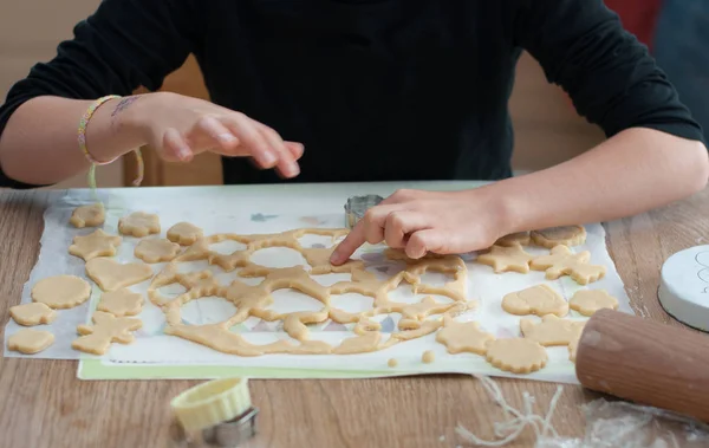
(1) Is the cut-out dough shape at column 105, row 332 farther from the camera than the surface at column 664, row 135, or is it the other way around?
Solution: surface at column 664, row 135
(2) distance the surface at column 664, row 135 and the surface at column 585, row 245
In centimeters, please. Round it.
Solution: 16
(3) Using depth, how far is the rolled cookie dough at column 568, row 265 from the dough scrap at column 311, row 287 (centimeters)? Round it.
Solution: 25
(4) Estimate the camera's range to the dough scrap at column 311, row 287. In centimeters, please. Round it.
Solution: 125
